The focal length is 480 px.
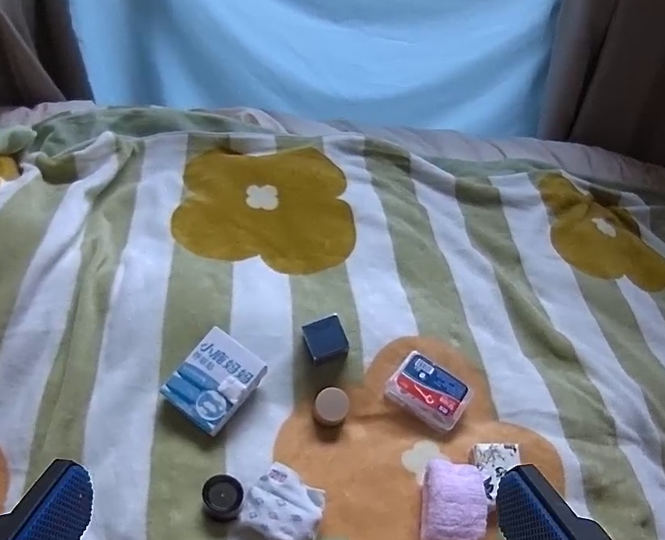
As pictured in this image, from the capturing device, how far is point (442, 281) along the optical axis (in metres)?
0.620

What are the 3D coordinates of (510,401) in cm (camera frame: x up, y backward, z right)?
(-13.6, -48.6, 19.4)

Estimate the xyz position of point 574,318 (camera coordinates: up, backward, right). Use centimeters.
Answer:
(-5.5, -57.7, 31.7)

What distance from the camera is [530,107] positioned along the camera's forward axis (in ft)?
3.446

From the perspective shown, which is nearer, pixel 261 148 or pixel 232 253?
pixel 232 253

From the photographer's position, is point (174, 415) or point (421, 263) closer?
point (174, 415)

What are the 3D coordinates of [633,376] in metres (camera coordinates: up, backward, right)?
(-0.116, -0.500, 0.371)

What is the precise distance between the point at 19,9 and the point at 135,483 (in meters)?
0.964

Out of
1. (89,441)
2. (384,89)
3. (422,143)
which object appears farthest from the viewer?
(384,89)

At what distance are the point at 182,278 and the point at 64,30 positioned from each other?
0.738 metres

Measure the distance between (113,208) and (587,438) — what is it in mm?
696

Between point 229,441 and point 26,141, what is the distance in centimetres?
65.6

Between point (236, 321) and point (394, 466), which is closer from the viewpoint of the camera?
point (394, 466)

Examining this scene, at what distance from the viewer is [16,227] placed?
554mm

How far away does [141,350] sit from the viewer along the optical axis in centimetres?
50.0

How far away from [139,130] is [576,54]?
35.93 inches

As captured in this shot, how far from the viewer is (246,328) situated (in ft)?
1.764

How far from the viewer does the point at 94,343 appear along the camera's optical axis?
49.5 centimetres

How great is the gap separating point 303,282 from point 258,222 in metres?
0.128

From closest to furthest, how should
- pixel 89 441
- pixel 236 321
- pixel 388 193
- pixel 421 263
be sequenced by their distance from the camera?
1. pixel 89 441
2. pixel 236 321
3. pixel 421 263
4. pixel 388 193

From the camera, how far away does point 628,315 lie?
0.579m

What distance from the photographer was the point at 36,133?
755mm

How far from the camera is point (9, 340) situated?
0.465 metres
